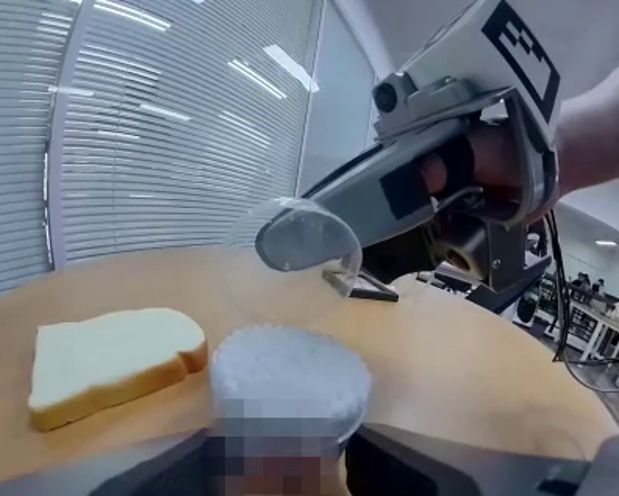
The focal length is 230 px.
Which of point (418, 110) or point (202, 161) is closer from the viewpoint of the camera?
point (418, 110)

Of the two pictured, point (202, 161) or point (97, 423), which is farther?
point (202, 161)

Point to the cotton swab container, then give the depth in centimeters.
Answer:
(288, 371), 6.6 centimeters

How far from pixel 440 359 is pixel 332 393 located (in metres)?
0.241

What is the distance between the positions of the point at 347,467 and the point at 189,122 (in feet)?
3.009

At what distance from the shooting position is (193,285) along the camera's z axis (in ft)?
1.117

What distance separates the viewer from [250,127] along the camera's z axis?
37.64 inches

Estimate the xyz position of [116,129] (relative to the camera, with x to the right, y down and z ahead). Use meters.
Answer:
(-0.498, -0.354, 0.506)

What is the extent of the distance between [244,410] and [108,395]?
0.112m

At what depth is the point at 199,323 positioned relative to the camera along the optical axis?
223 mm

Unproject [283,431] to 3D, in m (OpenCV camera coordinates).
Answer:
(-0.006, 0.048, 0.050)

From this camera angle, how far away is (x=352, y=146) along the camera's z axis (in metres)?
1.967

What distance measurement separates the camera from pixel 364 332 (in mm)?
274

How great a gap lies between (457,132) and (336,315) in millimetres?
264

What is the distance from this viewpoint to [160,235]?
26.98 inches

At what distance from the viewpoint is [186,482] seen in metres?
0.042

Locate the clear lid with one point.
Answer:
(308, 238)

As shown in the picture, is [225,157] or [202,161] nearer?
[202,161]

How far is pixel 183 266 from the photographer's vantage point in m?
0.448
